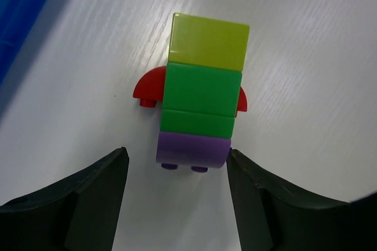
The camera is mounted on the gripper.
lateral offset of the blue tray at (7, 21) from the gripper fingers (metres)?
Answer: 0.087 metres left
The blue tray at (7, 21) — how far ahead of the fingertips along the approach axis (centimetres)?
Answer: About 4.3 centimetres
